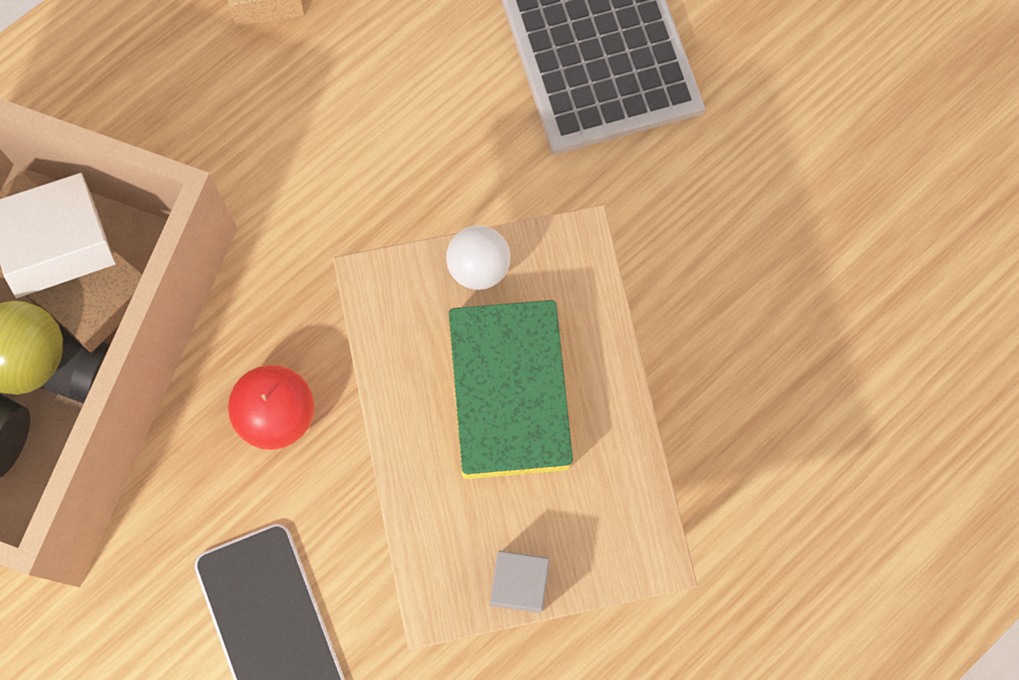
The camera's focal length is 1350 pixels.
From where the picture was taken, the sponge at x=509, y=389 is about 87 cm away.
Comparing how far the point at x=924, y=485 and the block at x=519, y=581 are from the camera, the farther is the point at x=924, y=485.
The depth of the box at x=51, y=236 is 96 cm.
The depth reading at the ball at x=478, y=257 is 88 cm.
